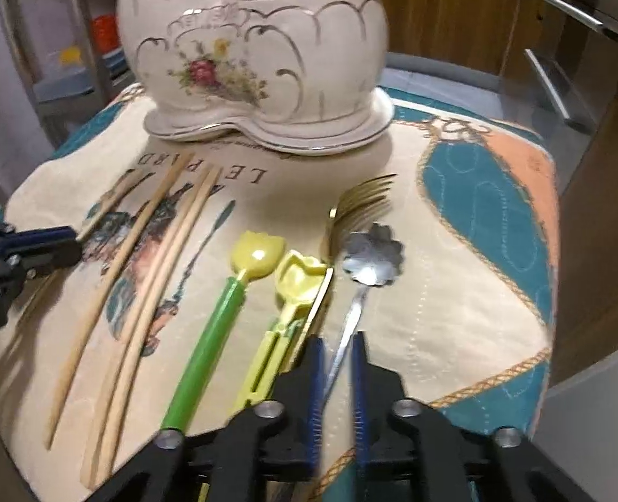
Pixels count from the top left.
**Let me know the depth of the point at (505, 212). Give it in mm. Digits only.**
163

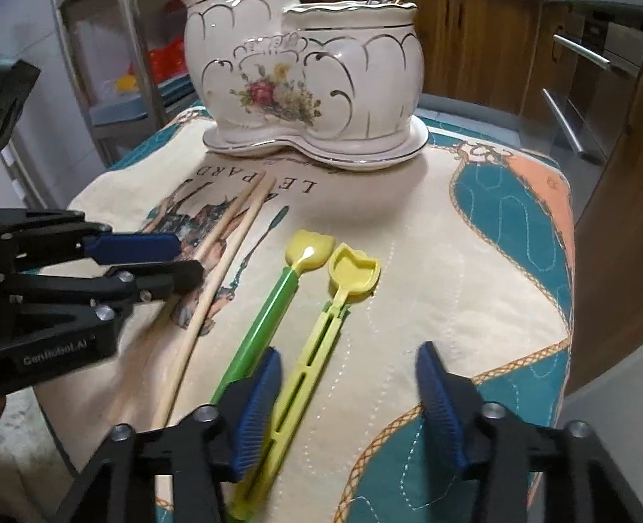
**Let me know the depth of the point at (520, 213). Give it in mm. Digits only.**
170

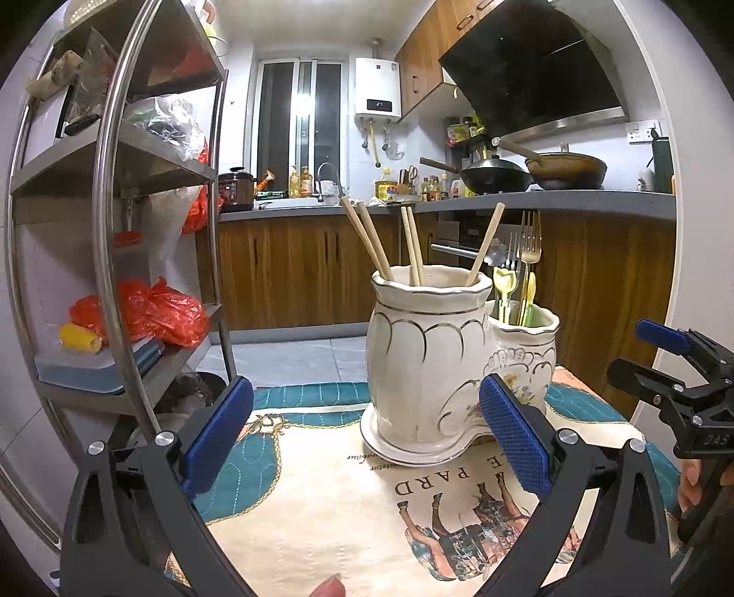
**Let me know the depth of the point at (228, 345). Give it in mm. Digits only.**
879

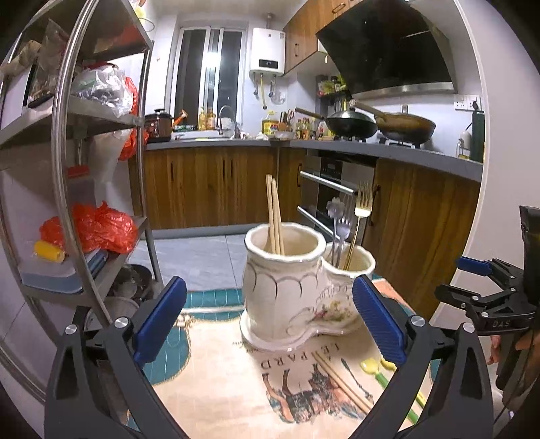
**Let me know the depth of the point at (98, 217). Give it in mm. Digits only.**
491

